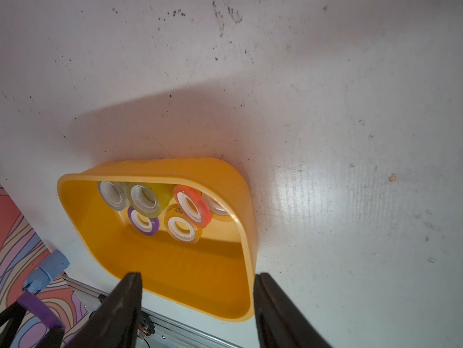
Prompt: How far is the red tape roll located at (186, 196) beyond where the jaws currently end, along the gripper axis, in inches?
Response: 4.7 inches

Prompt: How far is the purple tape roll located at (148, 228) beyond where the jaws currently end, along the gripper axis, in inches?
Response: 6.8 inches

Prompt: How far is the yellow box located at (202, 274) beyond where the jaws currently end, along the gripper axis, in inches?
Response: 4.4 inches

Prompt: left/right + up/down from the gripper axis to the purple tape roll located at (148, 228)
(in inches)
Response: Left 3.4 inches, down 4.6 inches

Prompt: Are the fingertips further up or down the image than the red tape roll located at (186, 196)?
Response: Down

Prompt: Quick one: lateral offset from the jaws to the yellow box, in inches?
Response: Left 0.1 inches

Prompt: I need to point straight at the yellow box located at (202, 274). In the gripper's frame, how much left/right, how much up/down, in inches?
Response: Left 0.1 inches, down 5.4 inches

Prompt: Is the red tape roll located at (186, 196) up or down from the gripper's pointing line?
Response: Down

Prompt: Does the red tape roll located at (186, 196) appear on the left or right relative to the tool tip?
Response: Left

